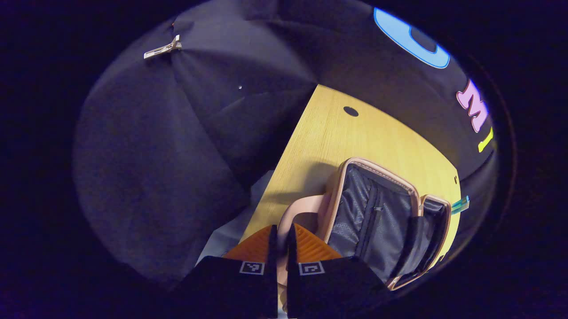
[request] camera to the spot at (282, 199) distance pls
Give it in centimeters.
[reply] 24.0 cm
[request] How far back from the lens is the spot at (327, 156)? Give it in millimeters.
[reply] 305 mm
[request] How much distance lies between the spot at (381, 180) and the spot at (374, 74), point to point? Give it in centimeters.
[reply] 39.3 cm
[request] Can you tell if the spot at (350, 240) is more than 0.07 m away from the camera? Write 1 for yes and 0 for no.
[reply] 1
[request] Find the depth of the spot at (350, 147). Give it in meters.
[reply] 0.328 m
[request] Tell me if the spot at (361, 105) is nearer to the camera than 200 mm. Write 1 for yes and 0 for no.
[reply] 0
